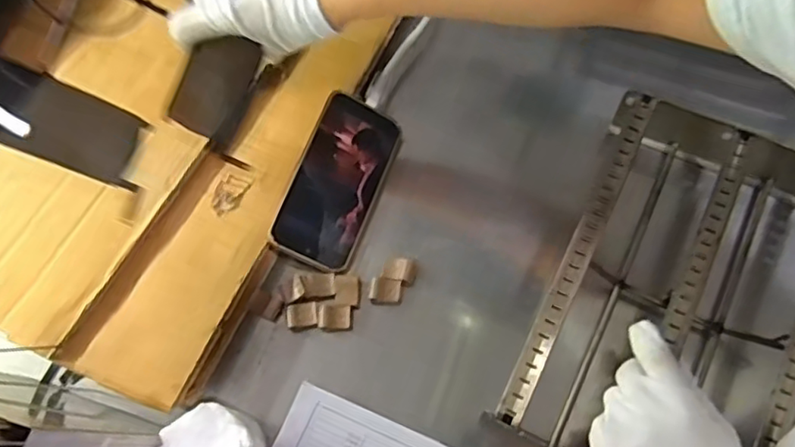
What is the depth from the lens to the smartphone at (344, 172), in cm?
54.3
